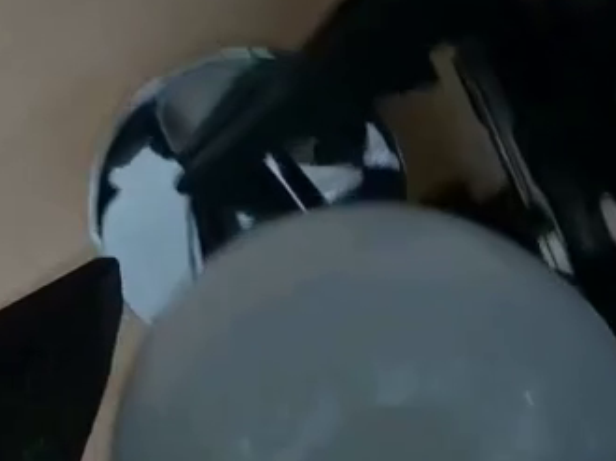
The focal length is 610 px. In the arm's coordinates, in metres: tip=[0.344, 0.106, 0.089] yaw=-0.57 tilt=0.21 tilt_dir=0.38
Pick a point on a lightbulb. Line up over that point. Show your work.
Lightbulb: pixel (400, 361)
Spot straight below the gripper: (310, 279)
Gap right in the picture ≈ -0.001 m
Gap up in the picture ≈ 0.009 m (measured parallel to the ground, though from here the point appears below the landing spot)
Picture right, in the arm's axes = (cos(yaw), sin(yaw)) = (cos(-0.57), sin(-0.57)) = (0.842, -0.540)
Picture up, in the arm's axes = (-sin(yaw), cos(yaw)) = (0.540, 0.842)
Move = gap right × picture right + gap up × picture up = -0.001 × (0.842, -0.540) + 0.009 × (0.540, 0.842) = (0.004, 0.008) m
Goal = tip + move = (0.344, 0.106) + (0.004, 0.008) = (0.348, 0.114) m
Distance to move = √(0.004² + 0.008²) = 0.009 m
Lined up before the move (within 0.02 m)? 0.009 < 0.02, so yes
